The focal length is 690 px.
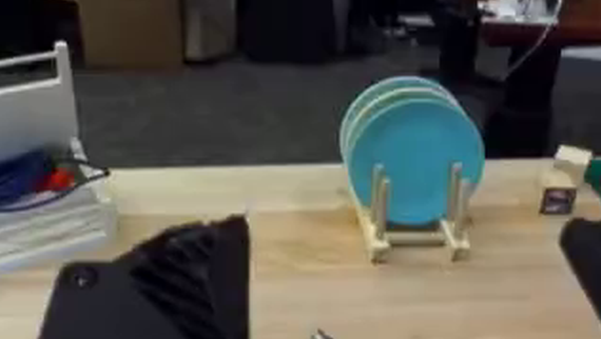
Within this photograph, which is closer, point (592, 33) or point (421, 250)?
point (421, 250)

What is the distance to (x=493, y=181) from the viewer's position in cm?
71.0

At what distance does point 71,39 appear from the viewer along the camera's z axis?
346.8 cm

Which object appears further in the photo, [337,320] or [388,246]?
[388,246]

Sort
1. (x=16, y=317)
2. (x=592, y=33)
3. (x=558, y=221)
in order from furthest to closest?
(x=592, y=33) > (x=558, y=221) > (x=16, y=317)

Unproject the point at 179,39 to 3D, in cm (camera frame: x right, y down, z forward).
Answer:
(-57.6, -61.9, 327.1)

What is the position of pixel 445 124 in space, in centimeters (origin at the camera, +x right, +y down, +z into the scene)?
(12.1, -3.7, 58.9)

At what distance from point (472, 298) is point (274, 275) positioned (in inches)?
6.19

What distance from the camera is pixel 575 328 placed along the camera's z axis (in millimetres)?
527

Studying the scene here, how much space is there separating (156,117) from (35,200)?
2.322m

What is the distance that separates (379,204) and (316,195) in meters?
0.118

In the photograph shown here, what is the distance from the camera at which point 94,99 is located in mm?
2995

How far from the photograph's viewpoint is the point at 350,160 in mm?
597

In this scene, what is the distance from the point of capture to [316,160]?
2564 millimetres

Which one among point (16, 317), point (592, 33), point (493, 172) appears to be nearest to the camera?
point (16, 317)

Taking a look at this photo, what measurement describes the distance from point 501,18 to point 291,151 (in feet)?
4.118

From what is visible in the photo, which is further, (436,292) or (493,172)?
(493,172)

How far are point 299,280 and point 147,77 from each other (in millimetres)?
2800

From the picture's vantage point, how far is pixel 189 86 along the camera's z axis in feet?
10.296

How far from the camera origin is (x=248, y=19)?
3359mm

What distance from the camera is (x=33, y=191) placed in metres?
0.586

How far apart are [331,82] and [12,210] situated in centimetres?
271.2

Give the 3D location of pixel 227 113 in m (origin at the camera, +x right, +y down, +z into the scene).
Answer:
(-0.310, -0.236, 2.905)
